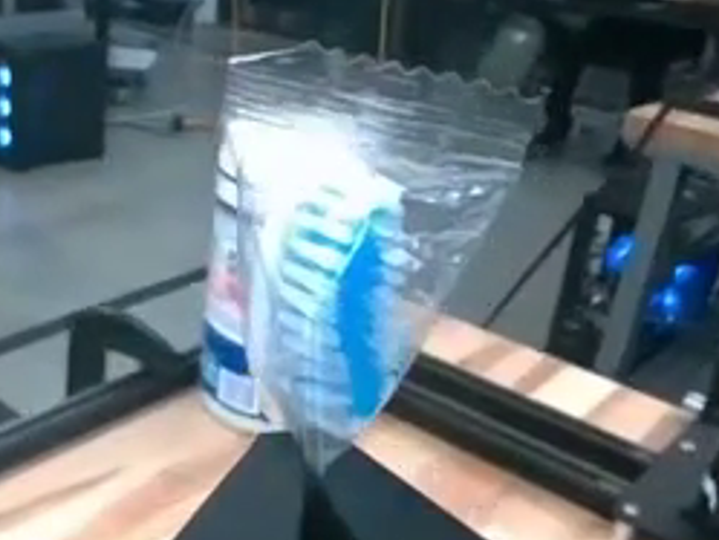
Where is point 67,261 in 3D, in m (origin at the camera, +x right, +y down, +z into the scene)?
(-0.966, -0.030, 3.001)

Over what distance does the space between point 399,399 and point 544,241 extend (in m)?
2.92

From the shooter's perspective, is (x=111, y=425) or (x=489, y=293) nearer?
(x=111, y=425)

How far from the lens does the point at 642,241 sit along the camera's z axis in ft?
6.41

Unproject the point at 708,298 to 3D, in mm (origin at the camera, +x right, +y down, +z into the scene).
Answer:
(919, 80, 2661)

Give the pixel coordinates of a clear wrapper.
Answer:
(336,295)

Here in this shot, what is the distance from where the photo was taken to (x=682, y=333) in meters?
2.44

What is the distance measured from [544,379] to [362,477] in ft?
2.40

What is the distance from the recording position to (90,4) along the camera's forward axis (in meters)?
3.96

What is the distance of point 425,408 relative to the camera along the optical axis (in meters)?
0.70

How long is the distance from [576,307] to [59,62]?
222.5cm

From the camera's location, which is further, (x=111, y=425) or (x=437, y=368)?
(x=437, y=368)

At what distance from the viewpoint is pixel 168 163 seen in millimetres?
4100

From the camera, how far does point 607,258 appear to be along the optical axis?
99.68 inches

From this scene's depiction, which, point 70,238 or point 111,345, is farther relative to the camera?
point 70,238

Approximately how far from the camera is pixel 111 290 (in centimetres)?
283.9

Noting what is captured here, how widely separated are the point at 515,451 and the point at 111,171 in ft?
11.47

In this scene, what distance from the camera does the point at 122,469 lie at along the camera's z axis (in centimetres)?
59.2
